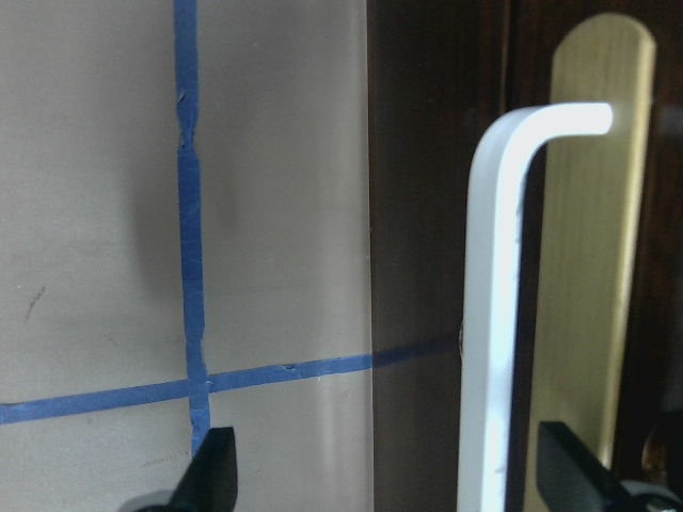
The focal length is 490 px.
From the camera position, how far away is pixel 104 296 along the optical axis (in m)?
0.236

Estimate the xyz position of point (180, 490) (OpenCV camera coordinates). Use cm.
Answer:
(-3.8, 5.4, 11.2)

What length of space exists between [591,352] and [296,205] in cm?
16.6

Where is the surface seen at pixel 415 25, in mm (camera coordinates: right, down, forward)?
(28, -94, 201)

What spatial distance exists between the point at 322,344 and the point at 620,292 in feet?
0.605

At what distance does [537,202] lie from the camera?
0.472 feet

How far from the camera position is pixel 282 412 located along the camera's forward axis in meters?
0.281

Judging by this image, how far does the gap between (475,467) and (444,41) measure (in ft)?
0.473

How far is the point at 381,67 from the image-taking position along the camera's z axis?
0.780 ft

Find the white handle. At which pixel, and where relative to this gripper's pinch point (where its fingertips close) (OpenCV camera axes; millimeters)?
(491, 321), offset (24, -42, -39)

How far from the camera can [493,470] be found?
0.130 m

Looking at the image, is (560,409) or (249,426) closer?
(560,409)

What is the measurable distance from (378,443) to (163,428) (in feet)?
0.407

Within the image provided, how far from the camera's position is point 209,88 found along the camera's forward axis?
0.233 metres

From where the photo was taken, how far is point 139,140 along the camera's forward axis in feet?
0.746

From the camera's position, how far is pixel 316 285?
0.272 meters

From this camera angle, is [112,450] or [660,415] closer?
[660,415]

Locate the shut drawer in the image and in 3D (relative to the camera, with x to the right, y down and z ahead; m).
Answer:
(422,213), at (0.033, -0.018, 0.214)

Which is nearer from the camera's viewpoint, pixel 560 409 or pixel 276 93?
pixel 560 409
